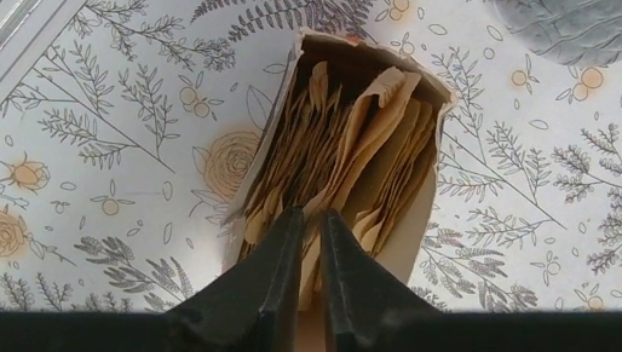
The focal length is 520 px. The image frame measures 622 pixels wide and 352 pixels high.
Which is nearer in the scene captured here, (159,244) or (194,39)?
(194,39)

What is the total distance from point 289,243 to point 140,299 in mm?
220

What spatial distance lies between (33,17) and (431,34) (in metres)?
0.222

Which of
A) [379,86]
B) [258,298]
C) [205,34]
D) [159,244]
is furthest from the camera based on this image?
[159,244]

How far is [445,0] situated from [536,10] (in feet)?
0.168

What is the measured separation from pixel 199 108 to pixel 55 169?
8.7 cm

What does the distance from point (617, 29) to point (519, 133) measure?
0.084m

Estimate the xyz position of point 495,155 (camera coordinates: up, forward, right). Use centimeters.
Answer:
(1.2, 29.4, 10.5)

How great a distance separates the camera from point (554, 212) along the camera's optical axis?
0.993 ft

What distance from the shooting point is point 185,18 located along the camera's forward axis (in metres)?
0.273

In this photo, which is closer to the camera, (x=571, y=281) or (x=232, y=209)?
(x=232, y=209)

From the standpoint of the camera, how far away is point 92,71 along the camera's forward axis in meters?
0.278

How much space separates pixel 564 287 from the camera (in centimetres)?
31.3

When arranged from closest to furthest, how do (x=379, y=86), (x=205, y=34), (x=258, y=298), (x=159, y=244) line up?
(x=258, y=298)
(x=379, y=86)
(x=205, y=34)
(x=159, y=244)

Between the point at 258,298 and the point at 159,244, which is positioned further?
the point at 159,244

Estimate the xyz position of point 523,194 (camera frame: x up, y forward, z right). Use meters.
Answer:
(-0.010, 0.300, 0.123)

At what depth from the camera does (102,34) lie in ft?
0.897

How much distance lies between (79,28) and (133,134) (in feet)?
0.205

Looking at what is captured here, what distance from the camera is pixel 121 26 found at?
0.895 ft

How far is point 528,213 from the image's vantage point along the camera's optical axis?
0.302m

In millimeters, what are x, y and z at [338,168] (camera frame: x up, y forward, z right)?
(2, 162, 9)

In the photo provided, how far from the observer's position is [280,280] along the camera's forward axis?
9.6cm

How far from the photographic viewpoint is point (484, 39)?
28.0 cm
